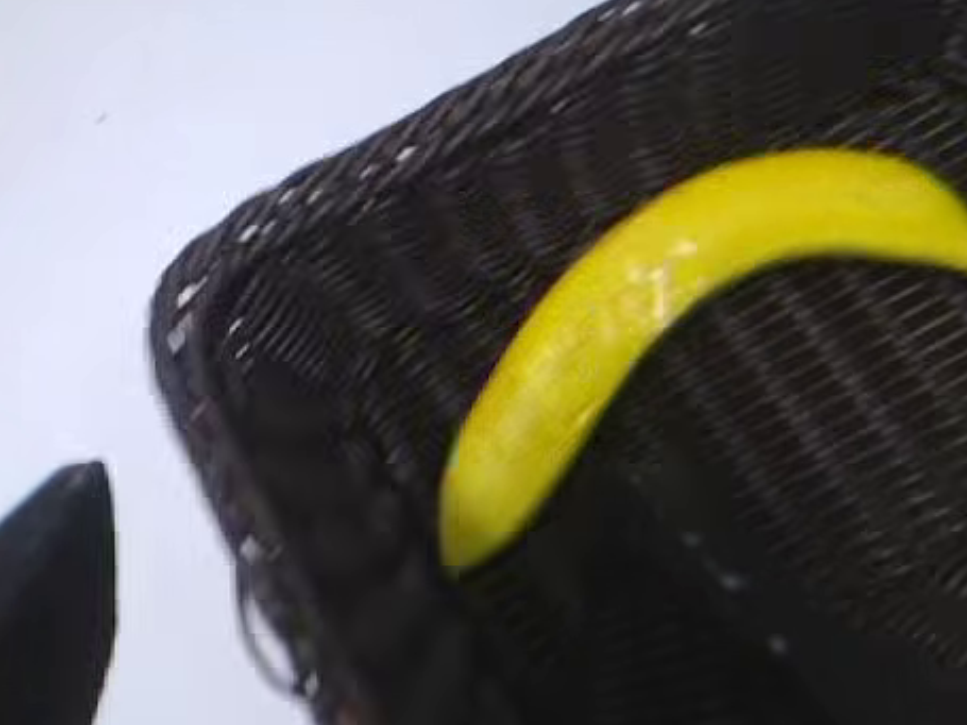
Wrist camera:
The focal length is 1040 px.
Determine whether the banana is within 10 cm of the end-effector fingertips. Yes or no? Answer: no
